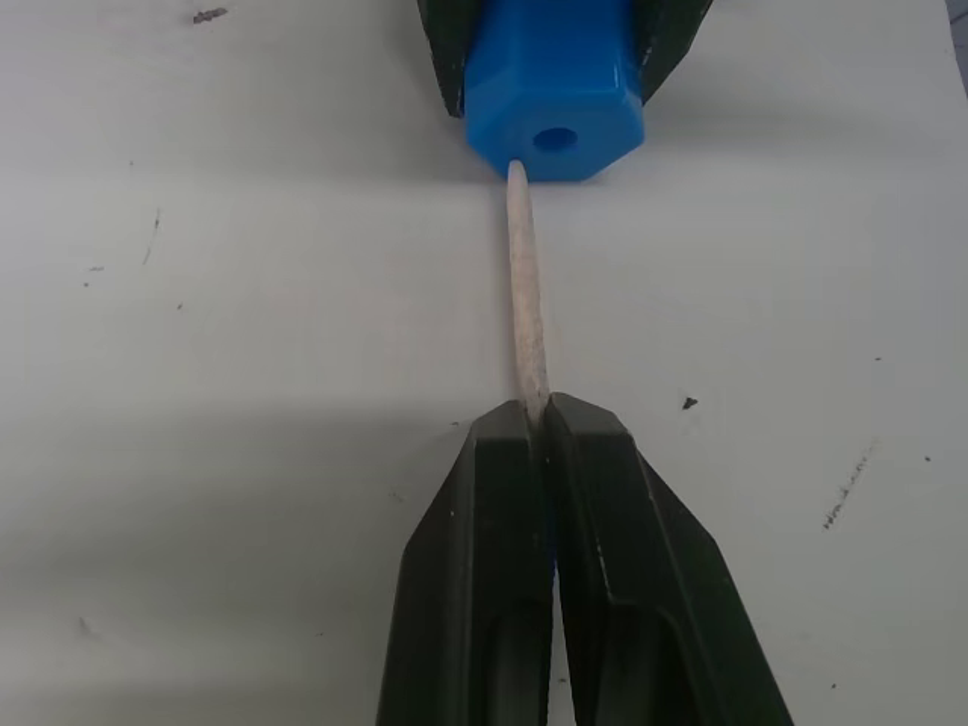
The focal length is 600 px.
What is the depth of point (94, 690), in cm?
9.0
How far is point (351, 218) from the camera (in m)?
0.114
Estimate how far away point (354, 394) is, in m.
0.105
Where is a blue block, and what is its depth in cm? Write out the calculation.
Pixel: (552, 91)
Endpoints: (465, 90), (640, 90)
Size in pixels = 640 − 465 = 175 px
Real size ≈ 3.0 cm
Depth = focal length × real size ÷ size in pixels = 600 × 3.0 ÷ 175 = 10.3 cm
